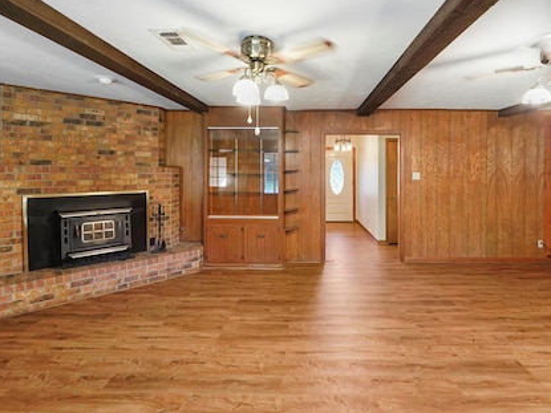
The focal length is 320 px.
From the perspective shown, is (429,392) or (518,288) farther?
(518,288)

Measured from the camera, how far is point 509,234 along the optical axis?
4662 millimetres

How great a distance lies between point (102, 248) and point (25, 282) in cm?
79

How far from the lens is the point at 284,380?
2.29 metres

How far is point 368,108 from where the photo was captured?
13.4ft

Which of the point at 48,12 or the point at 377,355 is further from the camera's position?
the point at 377,355

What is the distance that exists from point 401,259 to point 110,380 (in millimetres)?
3947

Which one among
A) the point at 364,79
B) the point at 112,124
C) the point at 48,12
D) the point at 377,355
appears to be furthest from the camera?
the point at 112,124

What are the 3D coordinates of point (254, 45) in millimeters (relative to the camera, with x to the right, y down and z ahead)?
(-130, -1086, 2119)

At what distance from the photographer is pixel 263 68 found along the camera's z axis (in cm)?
231

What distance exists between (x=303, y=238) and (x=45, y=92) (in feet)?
12.2

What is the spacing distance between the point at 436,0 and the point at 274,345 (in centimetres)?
263

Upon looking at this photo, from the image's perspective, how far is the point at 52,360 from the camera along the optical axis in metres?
2.68

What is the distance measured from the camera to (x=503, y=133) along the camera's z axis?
4.55 metres

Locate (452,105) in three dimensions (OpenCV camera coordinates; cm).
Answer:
(253, -144, 426)

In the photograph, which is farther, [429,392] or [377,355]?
[377,355]

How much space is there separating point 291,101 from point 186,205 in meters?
2.26

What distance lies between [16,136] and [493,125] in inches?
243

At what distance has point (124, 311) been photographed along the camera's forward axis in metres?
3.50

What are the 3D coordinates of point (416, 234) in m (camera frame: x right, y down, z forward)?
(2.20, 0.41, 4.85)

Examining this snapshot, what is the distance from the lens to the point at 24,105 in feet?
12.2

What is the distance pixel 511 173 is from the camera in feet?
15.0

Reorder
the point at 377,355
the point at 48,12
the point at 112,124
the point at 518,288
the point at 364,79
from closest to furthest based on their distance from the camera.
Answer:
the point at 48,12
the point at 377,355
the point at 364,79
the point at 518,288
the point at 112,124
